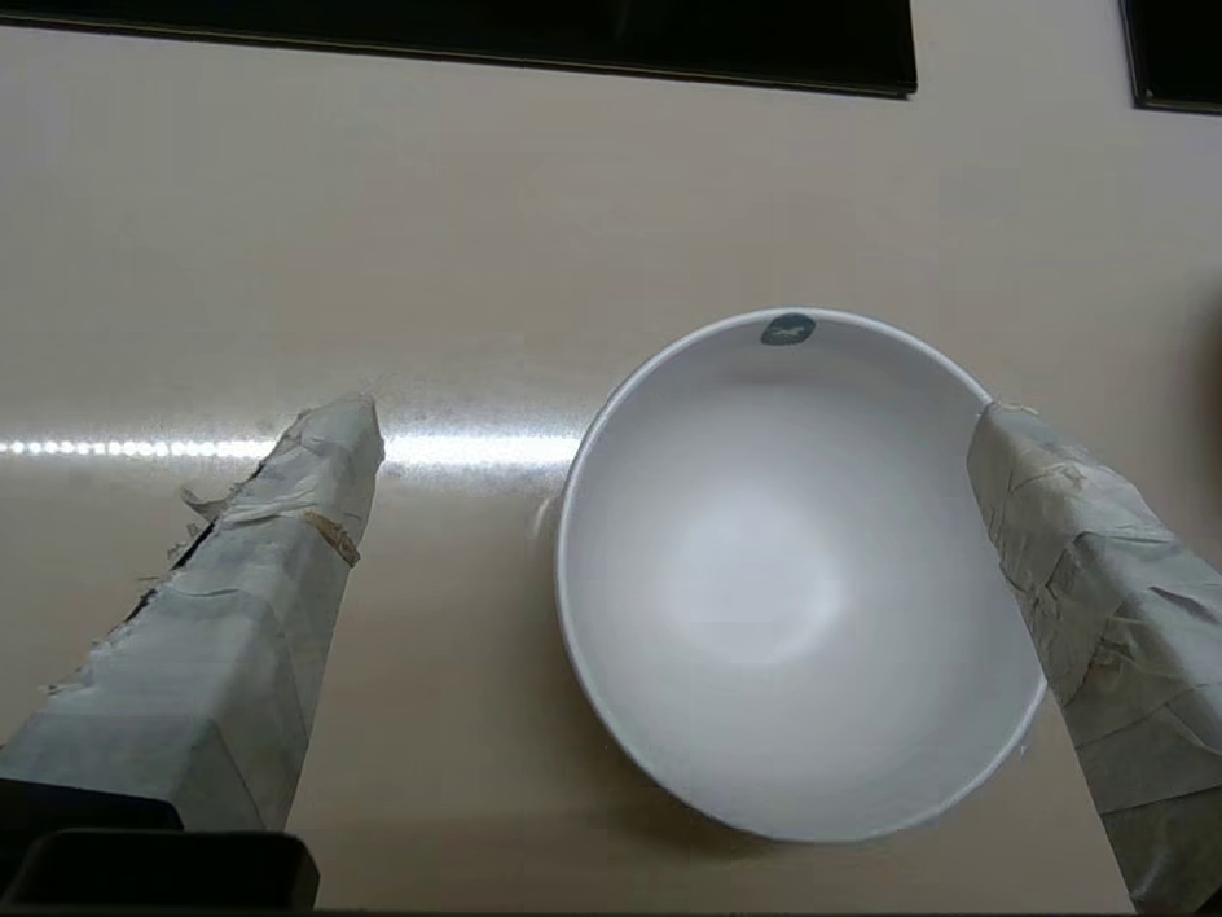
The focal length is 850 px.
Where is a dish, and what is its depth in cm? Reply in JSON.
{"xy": [787, 583], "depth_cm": 23.1}
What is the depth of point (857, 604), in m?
0.225
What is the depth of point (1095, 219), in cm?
29.1
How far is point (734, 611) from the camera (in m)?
0.228
